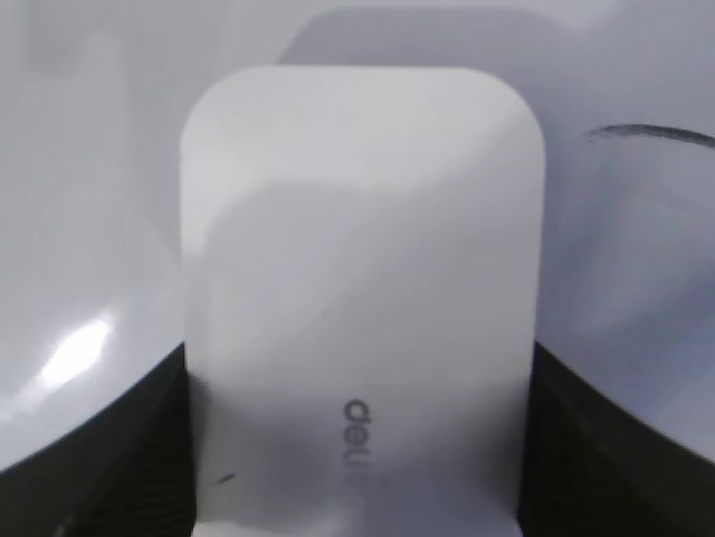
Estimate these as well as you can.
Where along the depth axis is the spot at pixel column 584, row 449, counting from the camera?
Roughly 0.075 metres.

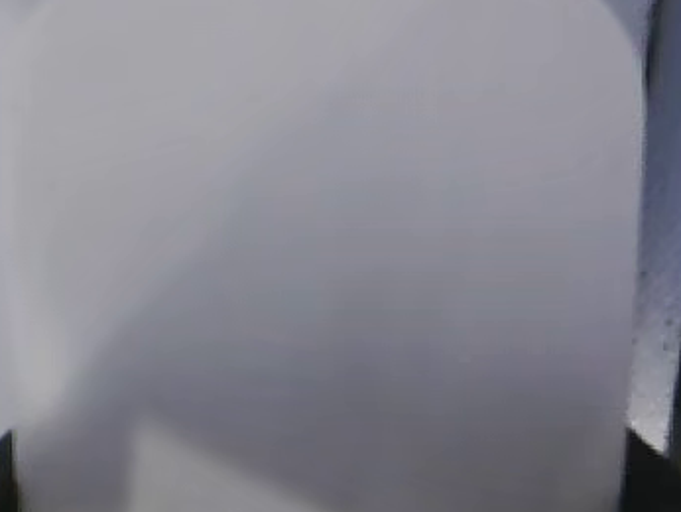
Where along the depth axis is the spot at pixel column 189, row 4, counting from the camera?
Roughly 0.083 metres.

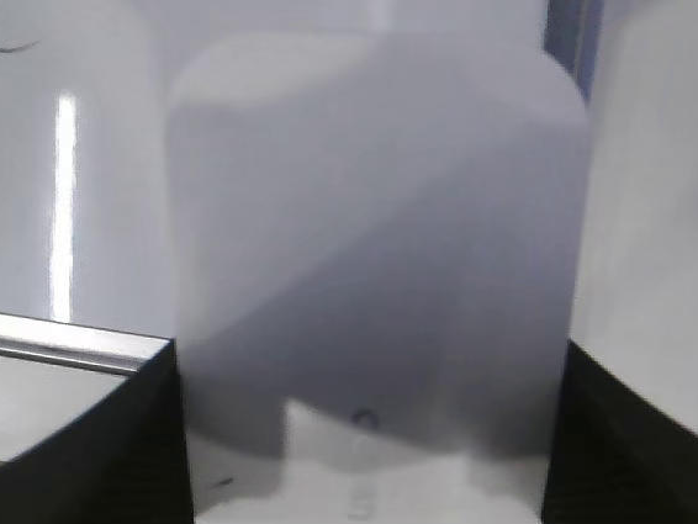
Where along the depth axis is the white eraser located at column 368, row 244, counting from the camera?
Roughly 0.088 metres.

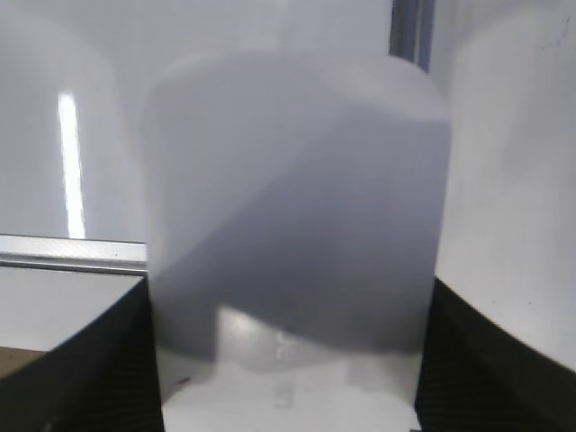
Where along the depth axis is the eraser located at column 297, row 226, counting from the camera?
Roughly 0.087 metres.

